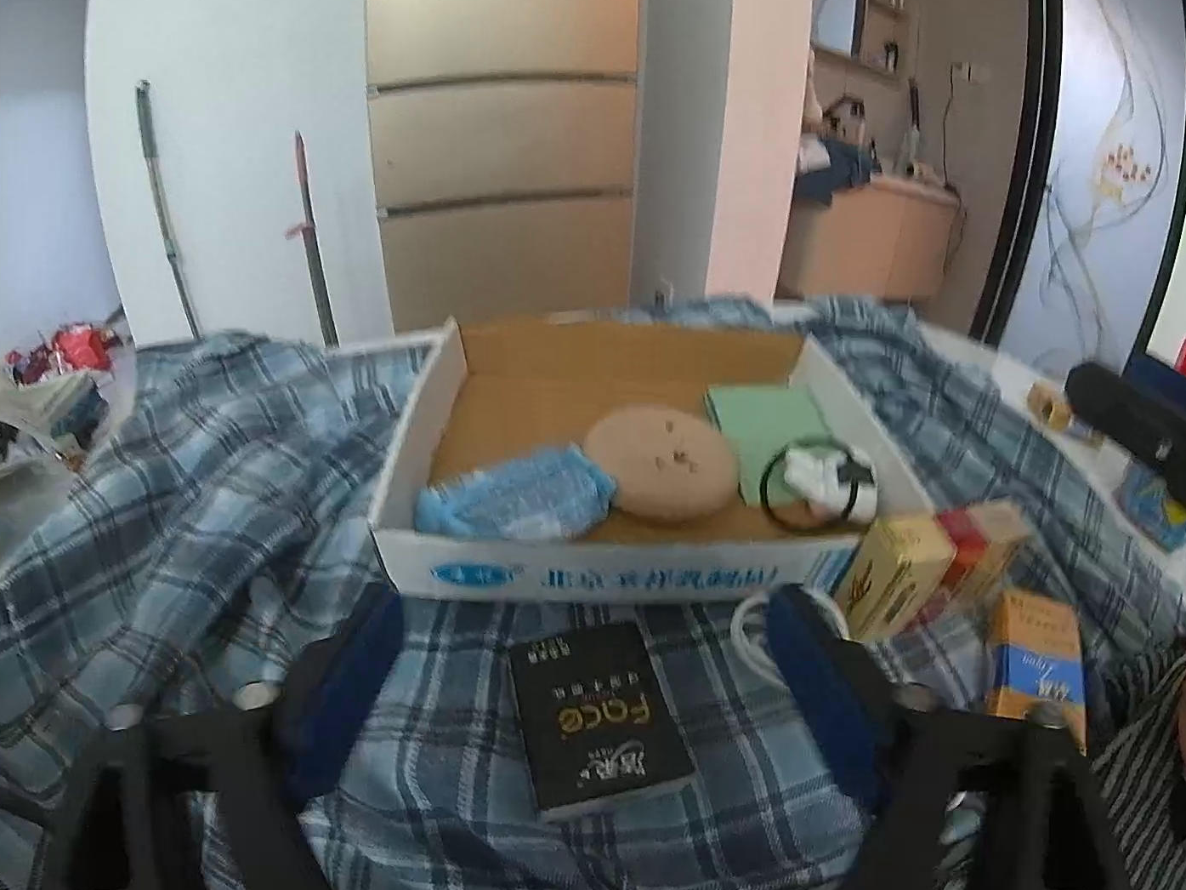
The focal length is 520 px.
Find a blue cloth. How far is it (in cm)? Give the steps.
Position in the image: (514, 502)
Edges: (419, 498), (616, 490)
Size in the image = sqrt((616 - 419)**2 + (498 - 490)**2) = 197 px
Real size ~ 8.8 cm
Distance from the camera = focal length * real size / size in the image = 520 * 8.8 / 197 = 23.2 cm
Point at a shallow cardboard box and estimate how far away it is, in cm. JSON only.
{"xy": [587, 574], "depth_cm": 19.1}
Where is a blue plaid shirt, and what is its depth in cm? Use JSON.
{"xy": [187, 502], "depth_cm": 20.8}
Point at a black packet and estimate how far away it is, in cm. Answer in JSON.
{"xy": [599, 723], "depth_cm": 14.6}
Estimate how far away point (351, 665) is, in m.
0.082
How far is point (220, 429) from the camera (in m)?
0.250
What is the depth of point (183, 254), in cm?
112.4
